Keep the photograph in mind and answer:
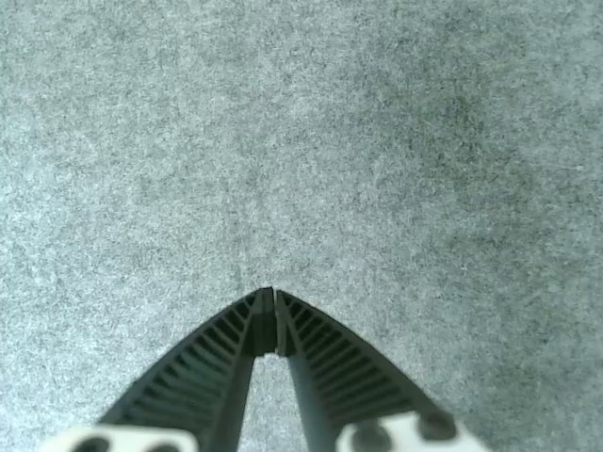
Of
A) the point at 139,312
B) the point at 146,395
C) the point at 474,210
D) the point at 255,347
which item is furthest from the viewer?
the point at 139,312

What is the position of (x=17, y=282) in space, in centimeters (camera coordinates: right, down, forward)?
(-19.3, 3.8, 29.1)

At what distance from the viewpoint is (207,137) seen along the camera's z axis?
27.0cm

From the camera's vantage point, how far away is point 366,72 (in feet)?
0.848

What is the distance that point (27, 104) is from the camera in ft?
0.927

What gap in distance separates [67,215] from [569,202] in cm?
31.4

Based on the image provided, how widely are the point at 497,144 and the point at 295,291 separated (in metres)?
0.151

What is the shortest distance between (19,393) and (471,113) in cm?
35.2

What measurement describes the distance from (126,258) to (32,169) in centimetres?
8.8

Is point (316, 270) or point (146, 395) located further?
point (316, 270)

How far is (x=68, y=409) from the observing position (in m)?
0.293

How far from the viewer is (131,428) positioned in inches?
3.01

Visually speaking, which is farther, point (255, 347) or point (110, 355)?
point (110, 355)

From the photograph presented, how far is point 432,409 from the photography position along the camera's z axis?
80mm

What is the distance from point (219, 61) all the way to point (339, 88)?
77 mm

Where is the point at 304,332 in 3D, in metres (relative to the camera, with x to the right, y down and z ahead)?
(0.001, 0.028, 0.111)

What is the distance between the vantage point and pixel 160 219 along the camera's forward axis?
0.907 feet

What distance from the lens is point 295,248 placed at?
0.882 feet

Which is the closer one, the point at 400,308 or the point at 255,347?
the point at 255,347

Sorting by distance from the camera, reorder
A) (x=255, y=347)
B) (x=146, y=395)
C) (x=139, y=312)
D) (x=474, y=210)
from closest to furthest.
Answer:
(x=146, y=395), (x=255, y=347), (x=474, y=210), (x=139, y=312)

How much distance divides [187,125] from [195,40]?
0.052m

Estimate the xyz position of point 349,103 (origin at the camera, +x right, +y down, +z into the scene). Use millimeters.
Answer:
(30, -76, 260)

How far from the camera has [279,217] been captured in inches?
10.57
